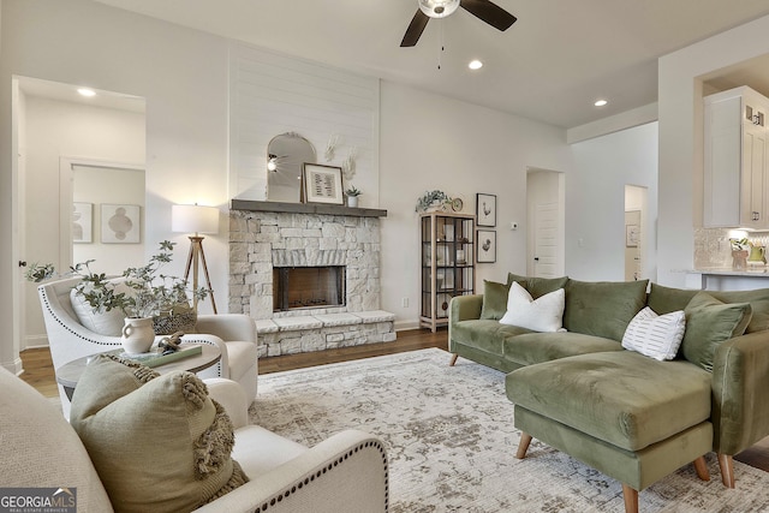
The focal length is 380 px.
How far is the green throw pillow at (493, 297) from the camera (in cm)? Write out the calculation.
Opposite edges: (496, 281), (492, 320)
Physical size ≈ 34.5 cm
Size in pixels = √((496 - 492)² + (320 - 281)²) = 39 px
Distance = focal length × physical size / size in pixels = 380 × 34.5 / 39 = 336.2 cm
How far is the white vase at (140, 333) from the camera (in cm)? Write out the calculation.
Opposite edges: (137, 318), (137, 354)
Physical size ≈ 17.5 cm
Size in pixels = 354 - 318 = 36 px
Distance = focal length × physical size / size in pixels = 380 × 17.5 / 36 = 184.7 cm
